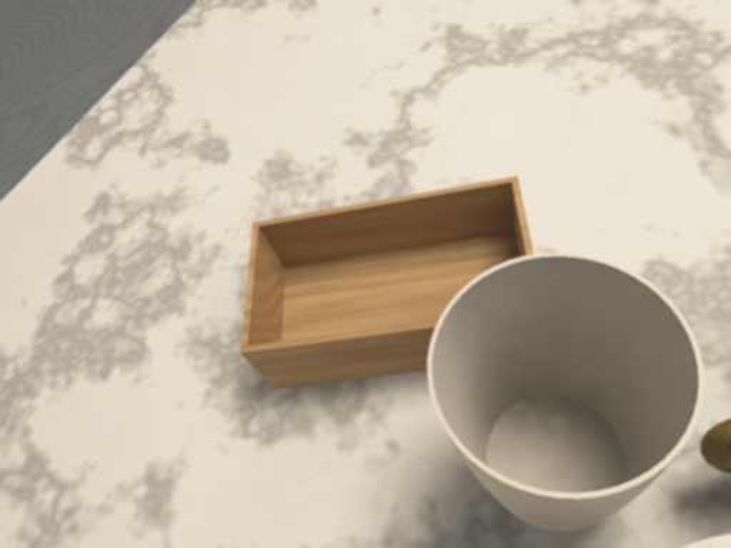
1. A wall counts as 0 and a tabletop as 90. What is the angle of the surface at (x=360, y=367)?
0 degrees.
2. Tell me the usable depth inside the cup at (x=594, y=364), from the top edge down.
8.7 centimeters.
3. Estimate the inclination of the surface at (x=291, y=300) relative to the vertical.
89 degrees.
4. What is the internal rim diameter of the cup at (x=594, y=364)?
6.5 centimeters.
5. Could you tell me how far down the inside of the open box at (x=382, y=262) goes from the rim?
3.6 centimeters.
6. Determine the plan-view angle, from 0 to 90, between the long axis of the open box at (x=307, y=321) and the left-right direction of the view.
1 degree.
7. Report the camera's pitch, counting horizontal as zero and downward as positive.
55 degrees.
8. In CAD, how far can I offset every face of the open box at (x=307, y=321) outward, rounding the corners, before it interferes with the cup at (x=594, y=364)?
1.3 centimeters.
